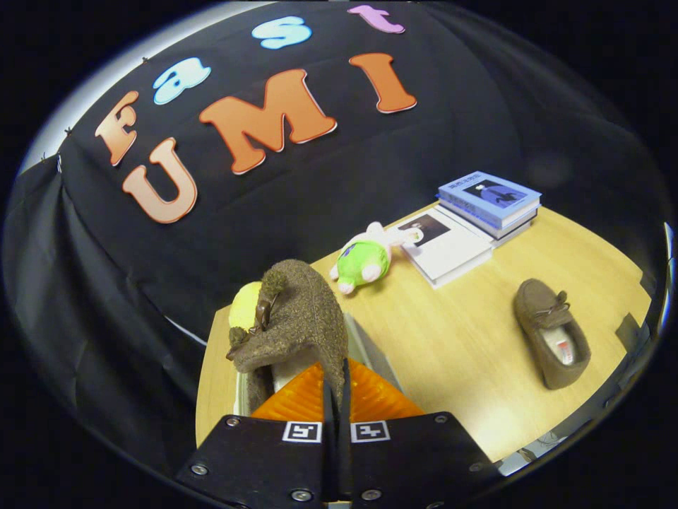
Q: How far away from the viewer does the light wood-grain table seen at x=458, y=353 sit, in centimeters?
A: 31.3 centimeters
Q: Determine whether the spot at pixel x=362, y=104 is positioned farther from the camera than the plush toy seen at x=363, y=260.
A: yes
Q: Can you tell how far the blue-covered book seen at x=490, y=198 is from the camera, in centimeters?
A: 45.4 centimeters
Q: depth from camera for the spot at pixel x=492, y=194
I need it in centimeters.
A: 46.0 centimeters
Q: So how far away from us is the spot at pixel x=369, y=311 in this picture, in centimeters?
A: 48.0 centimeters
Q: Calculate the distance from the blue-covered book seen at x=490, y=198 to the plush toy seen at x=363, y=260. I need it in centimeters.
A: 35.6 centimeters
